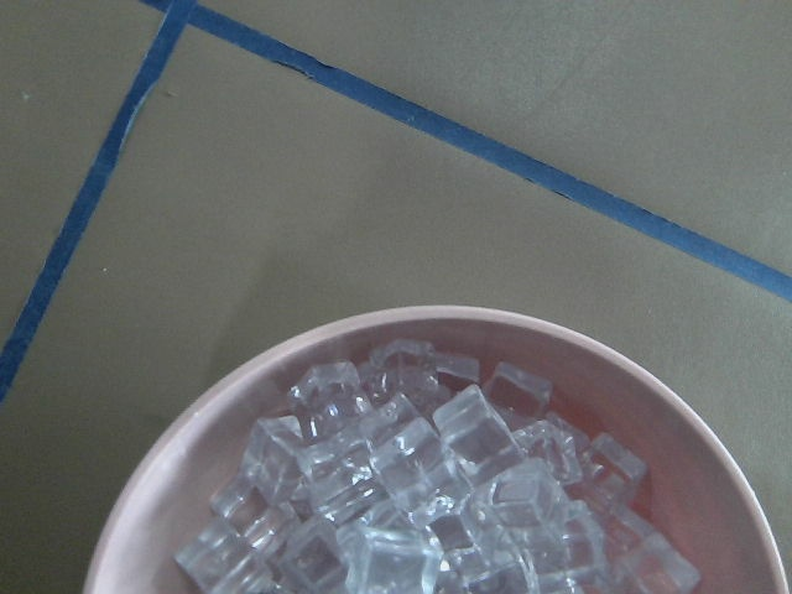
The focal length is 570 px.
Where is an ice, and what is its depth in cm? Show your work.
Pixel: (472, 427)
Opposite edges: (452, 400), (500, 471)
Apparent size = √((500 − 452)² + (471 − 400)²) = 86 px
Real size ≈ 2.8 cm
Depth = focal length × real size ÷ apparent size = 570 × 2.8 ÷ 86 = 18.6 cm
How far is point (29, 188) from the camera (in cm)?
25.5
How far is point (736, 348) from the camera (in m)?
0.262
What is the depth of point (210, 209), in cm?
25.7
